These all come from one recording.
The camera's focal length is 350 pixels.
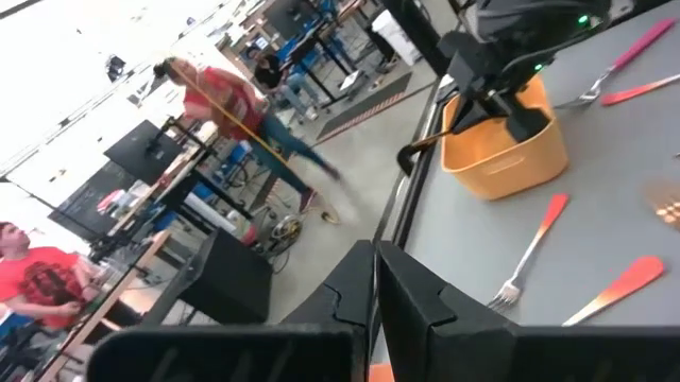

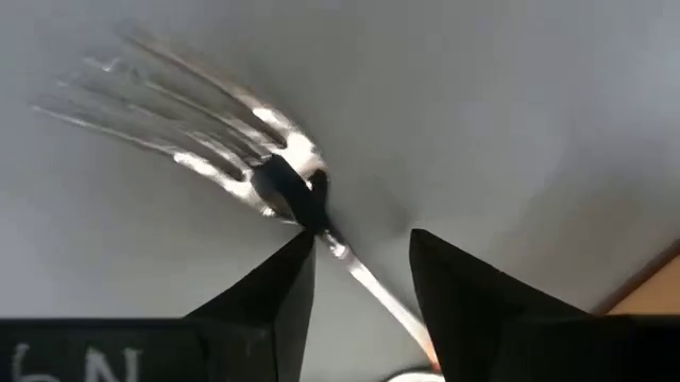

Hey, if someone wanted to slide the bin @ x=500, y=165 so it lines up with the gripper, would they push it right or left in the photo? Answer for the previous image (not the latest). Left.
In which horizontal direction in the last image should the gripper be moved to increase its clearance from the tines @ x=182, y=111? Right.
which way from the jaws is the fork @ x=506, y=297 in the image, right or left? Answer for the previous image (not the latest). Right.
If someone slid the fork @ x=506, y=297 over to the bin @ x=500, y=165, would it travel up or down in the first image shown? Up.
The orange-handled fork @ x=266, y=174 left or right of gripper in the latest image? Left.
